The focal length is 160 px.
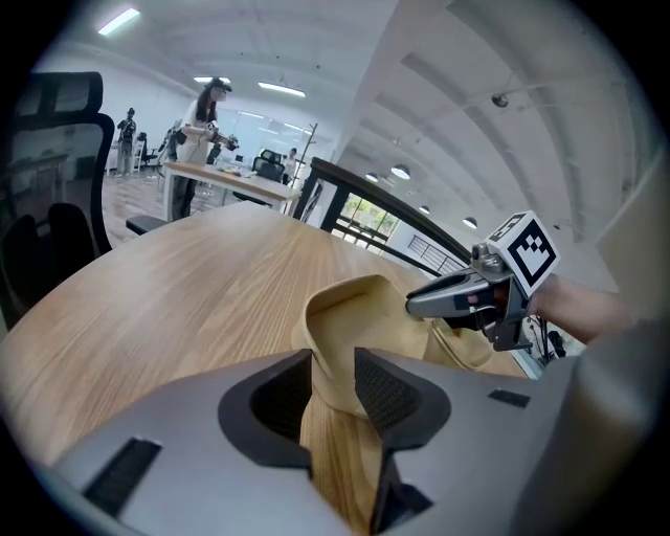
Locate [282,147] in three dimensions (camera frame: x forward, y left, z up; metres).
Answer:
(3.922, 1.554, 3.736)

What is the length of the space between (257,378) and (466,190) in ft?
21.43

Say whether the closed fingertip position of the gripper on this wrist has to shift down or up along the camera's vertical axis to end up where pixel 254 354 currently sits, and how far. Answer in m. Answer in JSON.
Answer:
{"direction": "down", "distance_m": 0.026}

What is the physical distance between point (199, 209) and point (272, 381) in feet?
10.39

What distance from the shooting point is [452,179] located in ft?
13.10

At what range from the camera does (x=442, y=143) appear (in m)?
2.97

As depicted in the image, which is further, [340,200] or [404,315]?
[340,200]

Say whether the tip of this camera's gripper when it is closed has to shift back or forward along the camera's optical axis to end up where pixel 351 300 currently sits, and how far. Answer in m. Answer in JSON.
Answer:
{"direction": "forward", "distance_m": 0.096}

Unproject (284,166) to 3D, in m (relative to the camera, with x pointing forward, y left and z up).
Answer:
(2.222, 0.799, 1.681)

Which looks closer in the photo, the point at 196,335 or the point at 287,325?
the point at 196,335

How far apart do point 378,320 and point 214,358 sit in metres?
0.19

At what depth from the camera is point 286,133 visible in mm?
3686

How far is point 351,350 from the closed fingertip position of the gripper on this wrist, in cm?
6.4

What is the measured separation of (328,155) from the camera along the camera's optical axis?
4.26 metres

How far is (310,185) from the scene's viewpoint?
2.121ft

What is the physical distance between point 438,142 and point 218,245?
17.082 feet

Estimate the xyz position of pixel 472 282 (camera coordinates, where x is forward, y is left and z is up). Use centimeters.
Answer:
(15.4, -16.5, -1.3)

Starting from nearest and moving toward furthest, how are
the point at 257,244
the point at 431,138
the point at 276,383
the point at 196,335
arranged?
the point at 276,383 → the point at 196,335 → the point at 257,244 → the point at 431,138

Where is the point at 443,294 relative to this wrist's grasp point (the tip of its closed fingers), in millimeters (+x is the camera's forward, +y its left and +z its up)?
(56, -122, 26)

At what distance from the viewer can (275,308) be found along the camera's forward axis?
0.639 feet

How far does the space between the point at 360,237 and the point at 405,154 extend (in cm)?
524.6

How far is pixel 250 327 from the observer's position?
15.5 centimetres

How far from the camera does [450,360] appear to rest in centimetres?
18.9

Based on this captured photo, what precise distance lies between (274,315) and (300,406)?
113 millimetres

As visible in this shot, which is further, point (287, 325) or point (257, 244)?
point (257, 244)

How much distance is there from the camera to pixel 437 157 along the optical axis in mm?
3529

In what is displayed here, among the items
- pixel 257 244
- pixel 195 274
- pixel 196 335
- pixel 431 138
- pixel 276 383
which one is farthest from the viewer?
pixel 431 138
